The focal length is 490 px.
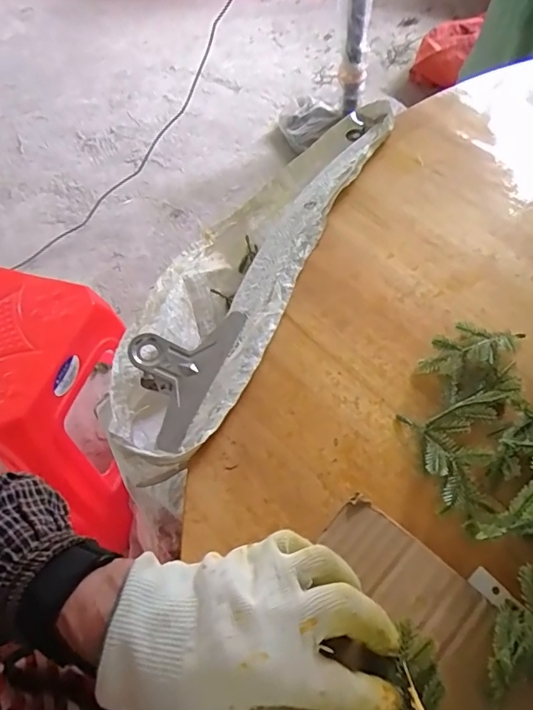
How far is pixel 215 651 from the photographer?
0.226m

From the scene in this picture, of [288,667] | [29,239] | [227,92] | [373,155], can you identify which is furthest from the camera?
[227,92]

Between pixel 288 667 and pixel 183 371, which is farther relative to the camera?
pixel 183 371

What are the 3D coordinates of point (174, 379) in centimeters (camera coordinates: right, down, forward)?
(-6.9, 1.9, 36.8)

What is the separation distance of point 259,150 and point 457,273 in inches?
59.44

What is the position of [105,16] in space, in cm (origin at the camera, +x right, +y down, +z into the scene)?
(-74.8, -157.5, 228.3)

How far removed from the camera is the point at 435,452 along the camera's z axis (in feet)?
1.040

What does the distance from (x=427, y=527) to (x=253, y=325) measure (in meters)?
0.189

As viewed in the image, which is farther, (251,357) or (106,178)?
(106,178)

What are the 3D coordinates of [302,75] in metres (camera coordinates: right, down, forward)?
(0.147, -1.143, 2.009)

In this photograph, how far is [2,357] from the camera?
0.742 metres

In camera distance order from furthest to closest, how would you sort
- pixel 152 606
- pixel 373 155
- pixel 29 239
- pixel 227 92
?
pixel 227 92 > pixel 29 239 > pixel 373 155 > pixel 152 606

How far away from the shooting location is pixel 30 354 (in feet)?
2.446

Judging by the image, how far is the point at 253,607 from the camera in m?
0.238

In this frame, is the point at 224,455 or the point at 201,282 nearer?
the point at 224,455

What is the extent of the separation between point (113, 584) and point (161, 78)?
7.390ft

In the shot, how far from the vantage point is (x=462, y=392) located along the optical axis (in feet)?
1.127

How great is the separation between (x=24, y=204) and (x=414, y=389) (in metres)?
1.651

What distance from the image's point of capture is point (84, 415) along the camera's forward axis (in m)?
1.155

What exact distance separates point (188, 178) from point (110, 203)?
0.969ft

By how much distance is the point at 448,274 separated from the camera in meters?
0.423

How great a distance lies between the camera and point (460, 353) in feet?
1.170

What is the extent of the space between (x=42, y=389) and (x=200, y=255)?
0.324 metres
